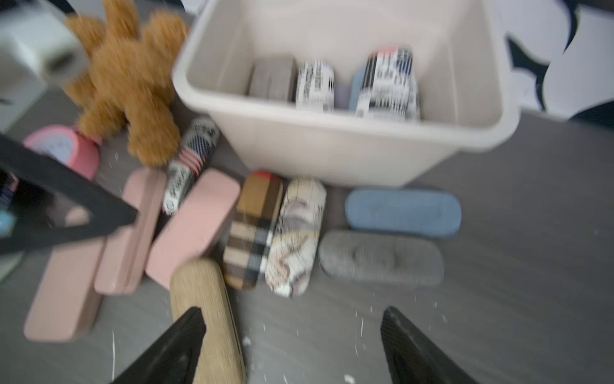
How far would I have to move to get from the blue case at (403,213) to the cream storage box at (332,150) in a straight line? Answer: The 3D distance between the blue case at (403,213) and the cream storage box at (332,150) comes to 131 mm.
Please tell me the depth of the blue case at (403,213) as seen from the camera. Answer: Measured from the camera, the blue case at (403,213) is 292 mm away.
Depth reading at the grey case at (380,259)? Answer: From the viewpoint of this photo, the grey case at (380,259) is 270 mm away.
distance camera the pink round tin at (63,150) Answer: The distance from the camera to the pink round tin at (63,150) is 357 mm.
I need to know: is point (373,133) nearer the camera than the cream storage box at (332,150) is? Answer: yes
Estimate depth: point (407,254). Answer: The distance from the camera to point (407,254) is 271 mm.
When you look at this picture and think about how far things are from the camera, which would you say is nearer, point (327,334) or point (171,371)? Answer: Of point (327,334) and point (171,371), nearest the camera position is point (171,371).
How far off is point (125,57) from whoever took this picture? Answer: Looking through the camera, point (125,57) is about 348 mm away.
